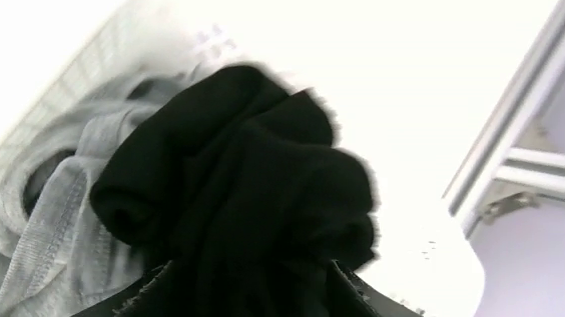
1. I'm aiming for the grey garment at pixel [37, 259]: left or right from here? Reply in plain English.
In the photo, the grey garment at pixel [37, 259] is found to the left of the gripper.
2. How far away is the black garment at pixel [233, 178] from the hand's fingertips (centimeters)? No need to be exact. Reply in plain English.
The black garment at pixel [233, 178] lies roughly 3 cm from the fingertips.
3. Left/right offset of the white basket at pixel [149, 33] with respect to the end effector (centimeters)? No need to be exact. Reply in plain English.
Centering the tool tip on the white basket at pixel [149, 33] calls for a sideways translation of 6 cm left.
4. How far in front of the end effector tip, along its axis, is the white basket at pixel [149, 33] (centimeters)? No need to be exact. Reply in plain English.
The white basket at pixel [149, 33] lies ahead of the gripper tips, along the gripper axis, by 15 cm.
